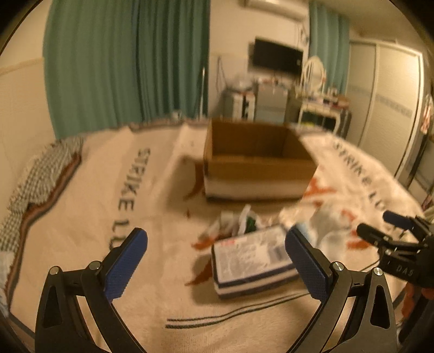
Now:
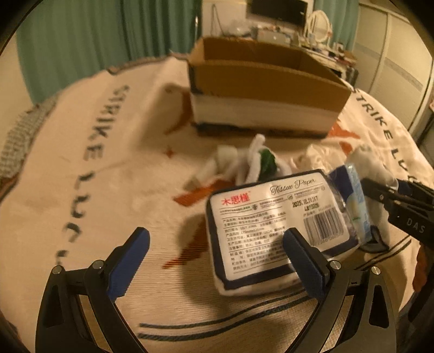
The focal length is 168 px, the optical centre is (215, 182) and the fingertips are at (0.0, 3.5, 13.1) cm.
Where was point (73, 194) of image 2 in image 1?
[110, 234]
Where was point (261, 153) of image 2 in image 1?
[246, 219]
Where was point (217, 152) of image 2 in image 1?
[220, 216]
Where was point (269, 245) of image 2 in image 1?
[250, 269]
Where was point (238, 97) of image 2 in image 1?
[234, 181]
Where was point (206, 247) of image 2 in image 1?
[212, 274]
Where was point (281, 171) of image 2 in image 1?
[259, 229]
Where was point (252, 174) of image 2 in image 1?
[240, 231]
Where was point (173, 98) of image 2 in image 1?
[188, 168]
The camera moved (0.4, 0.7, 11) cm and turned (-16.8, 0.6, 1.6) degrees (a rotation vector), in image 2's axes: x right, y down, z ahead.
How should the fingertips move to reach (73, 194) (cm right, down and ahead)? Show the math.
Same point in image 1: (110, 234)
Lens distortion: too large to triangulate
Estimated depth: about 18.9 cm
Right of the camera: about -22.0 cm
Down from the camera: about 1.8 cm
From the fingertips = (right, down, depth) - fingertips = (-22.0, 1.8, 18.9) - (0.0, 3.5, 13.1) = (-22.0, -1.7, 5.8) cm
Between the fingers? no
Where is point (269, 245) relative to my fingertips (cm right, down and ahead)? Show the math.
Same point in image 1: (250, 269)
Lens distortion: too large to triangulate
Estimated depth: about 9.6 cm
Right of the camera: about 3.4 cm
Down from the camera: about 4.0 cm
From the fingertips = (right, down, depth) - fingertips = (3.4, 4.0, 9.6) - (0.0, 3.5, 13.1) = (3.4, 0.5, -3.5) cm
Between the fingers? maybe
